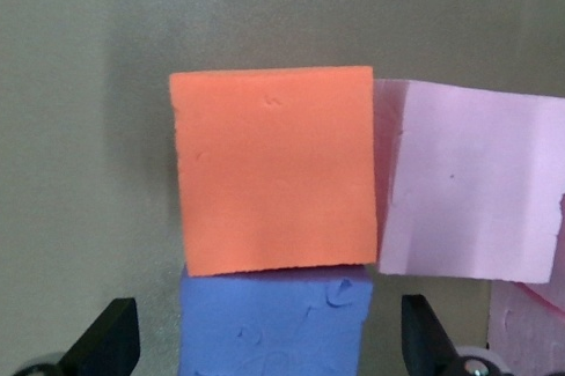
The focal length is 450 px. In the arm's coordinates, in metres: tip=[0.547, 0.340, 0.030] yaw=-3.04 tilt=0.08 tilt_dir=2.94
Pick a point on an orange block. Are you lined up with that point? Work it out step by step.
Orange block: pixel (274, 168)
Spot straight below the gripper: (271, 303)
Gap right in the picture ≈ 0.002 m
Gap up in the picture ≈ 0.055 m
Picture right, in the arm's axes = (cos(yaw), sin(yaw)) = (cos(-3.04), sin(-3.04)) = (-0.995, -0.101)
Picture up, in the arm's axes = (-sin(yaw), cos(yaw)) = (0.101, -0.995)
Move = gap right * picture right + gap up * picture up = 0.002 * (-0.995, -0.101) + 0.055 * (0.101, -0.995) = (0.004, -0.055) m
New position = tip + move = (0.547, 0.340) + (0.004, -0.055) = (0.551, 0.285) m
Distance to move = sqrt(0.004^2 + (-0.055)^2) = 0.055 m
Lined up (within 0.02 m)? 0.055 >= 0.02, so no
